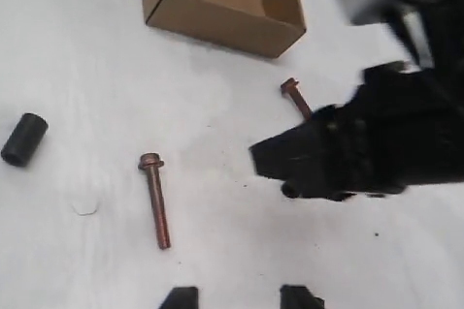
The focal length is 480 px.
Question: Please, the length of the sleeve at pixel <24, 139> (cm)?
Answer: 3.9 cm end to end.

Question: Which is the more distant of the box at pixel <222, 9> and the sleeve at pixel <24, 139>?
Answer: The box sits farther back.

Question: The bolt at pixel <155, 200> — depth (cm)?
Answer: The camera is 36.5 cm from the bolt at pixel <155, 200>.

